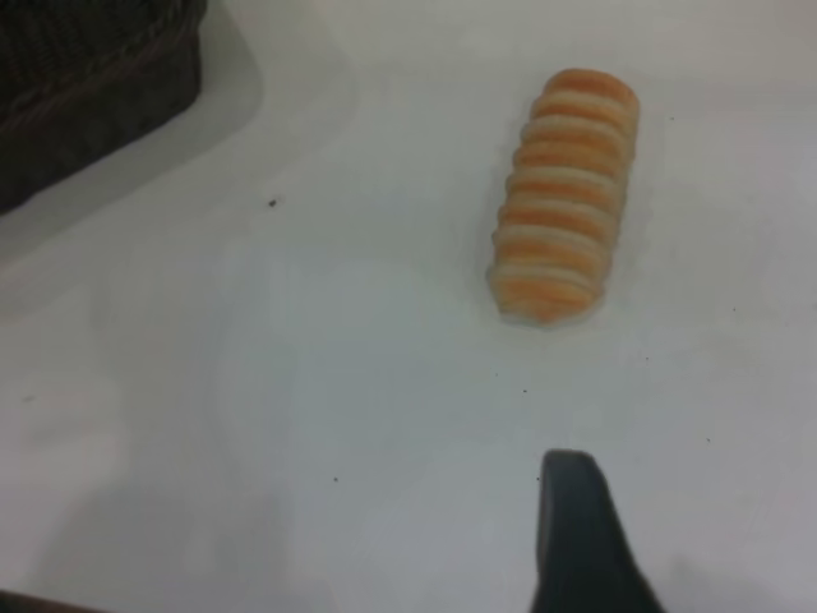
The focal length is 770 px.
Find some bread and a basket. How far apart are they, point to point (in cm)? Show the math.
Bread: pixel (566, 185), depth ≈ 40.8 cm
Basket: pixel (95, 70), depth ≈ 44.1 cm
Offset in the image plane ≈ 26.8 cm
Depth offset = 44.1 − 40.8 = 3.3 cm
Distance = √(offset in the image plane² + depth offset²) = √(26.8² + 3.3²) = 27.0 cm
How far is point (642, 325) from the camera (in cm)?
42.0
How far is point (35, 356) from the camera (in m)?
0.464
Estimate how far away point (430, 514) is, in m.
0.403
